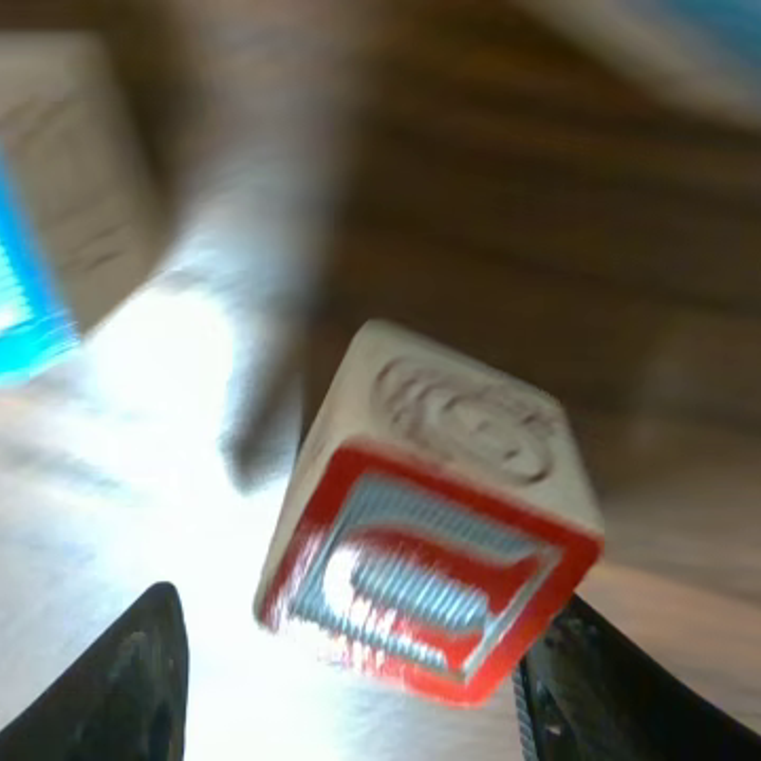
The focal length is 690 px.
Lining up the fingers on the cube @ (434, 550) means moving them 11 millimeters to the right and 25 millimeters up.
The distance from the camera to the cube @ (434, 550) is 71 millimeters.
